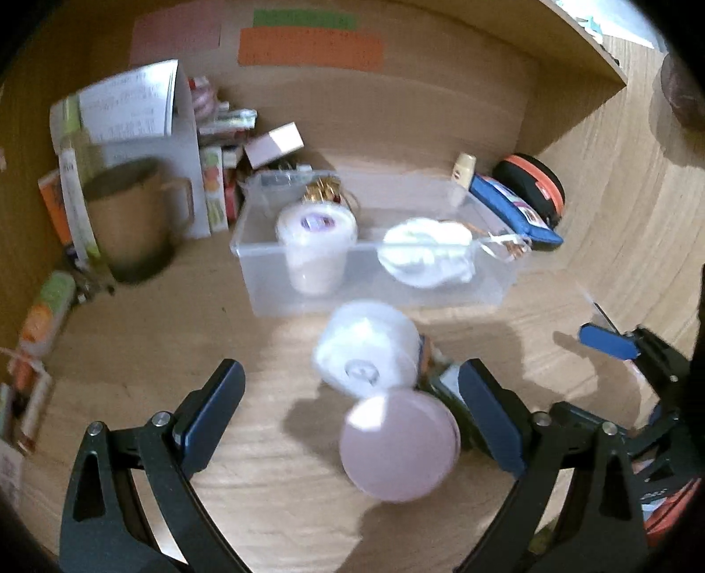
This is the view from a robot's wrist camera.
1. Which is farther from the spot the photo was taken from, point <371, 176> or point <421, 164>?
Farther: point <421, 164>
2. Depth of point <341, 221> from the viewer, in m?
Roughly 0.227 metres.
3. closer to camera: point <313, 449> or point <454, 198>?
It looks like point <313, 449> is nearer.
